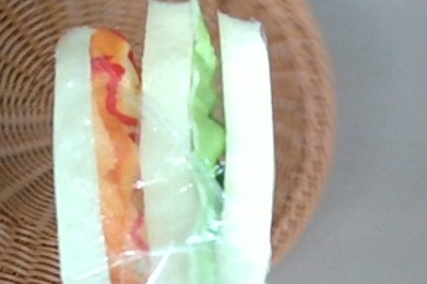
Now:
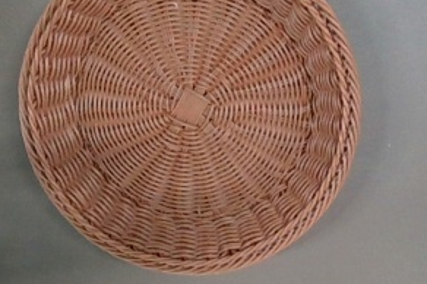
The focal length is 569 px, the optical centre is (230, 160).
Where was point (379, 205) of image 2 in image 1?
[322, 253]
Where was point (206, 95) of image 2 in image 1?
hidden
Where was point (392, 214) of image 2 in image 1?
[335, 263]
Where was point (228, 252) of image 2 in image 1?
out of view
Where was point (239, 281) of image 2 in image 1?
out of view
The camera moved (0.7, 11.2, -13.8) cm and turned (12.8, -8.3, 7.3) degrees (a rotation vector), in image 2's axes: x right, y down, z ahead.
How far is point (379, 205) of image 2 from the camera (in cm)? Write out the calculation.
Same point in image 1: (322, 253)
Lens distortion: small
Without the rotation = (322, 253) rotated by (-12.8, 8.3, -7.3) degrees = (439, 377)
Parallax in y = 377 - 205 = 172 px
Pixels from centre = 377 - 160 = 217 px
Depth = (focal length * move down - pixels from centre * move ahead) / parallax = (569 * 11.2 - 217 * (-13.8)) / 172 = (6372.8 - (-2994.6)) / 172 = 9367.4 / 172 = 54.5 cm
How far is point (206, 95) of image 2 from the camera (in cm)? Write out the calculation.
Same point in image 1: hidden, so can't triangulate
Depth by eye ≈ 51.7 cm
